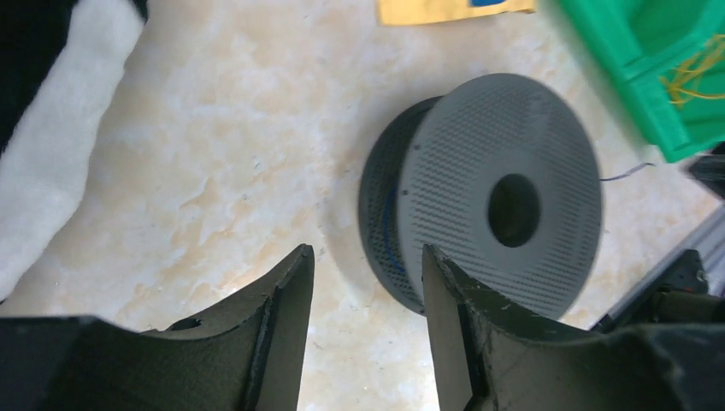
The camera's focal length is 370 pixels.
**Question:** Camera-to-surface at column 195, row 127 range? No need to be exact.
**Answer:** About 24 centimetres from the camera.

**Question:** Depth estimate for the surface at column 368, row 55, please. No need to be exact.
**Answer:** 29 centimetres from the camera.

**Question:** What is the Euclidean distance between the surface at column 204, row 49 and the surface at column 279, row 111? No need to be exact.
**Answer:** approx 6 centimetres

**Question:** How much distance separates the camera from the surface at column 204, row 49? No need to be exact.
**Answer:** Depth: 24 centimetres.

**Question:** How far apart are the surface at column 368, row 55 and the surface at column 152, row 356 in real space, point to point? No need to be exact.
**Answer:** About 29 centimetres, straight-line.

**Question:** am i right that the surface at column 68, row 161 is further from camera than the surface at column 279, row 111
**Answer:** nope

